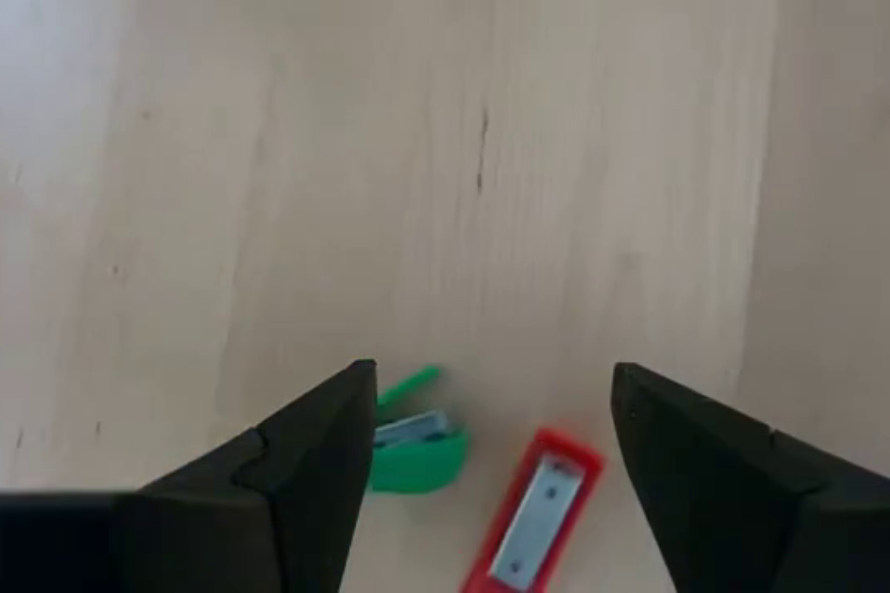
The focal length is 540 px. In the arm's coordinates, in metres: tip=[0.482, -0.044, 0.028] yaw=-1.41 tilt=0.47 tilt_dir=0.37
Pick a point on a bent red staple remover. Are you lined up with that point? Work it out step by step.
Bent red staple remover: pixel (559, 468)
Going straight down, the gripper lands at: (502, 379)
Gap right in the image ≈ 0.014 m
Gap up in the image ≈ -0.022 m
Image right, in the arm's axes = (cos(yaw), sin(yaw)) = (cos(-1.41), sin(-1.41)) = (0.160, -0.987)
Image up, in the arm's axes = (-sin(yaw), cos(yaw)) = (0.987, 0.160)
Move = gap right × image right + gap up × image up = 0.014 × (0.160, -0.987) + (-0.022) × (0.987, 0.160) = (-0.019, -0.017) m
New position = tip + move = (0.482, -0.044) + (-0.019, -0.017) = (0.463, -0.061) m
Length of the move = √((-0.019)² + (-0.017)²) = 0.025 m
Lined up (within 0.02 m)? 0.025 ≥ 0.02, so no
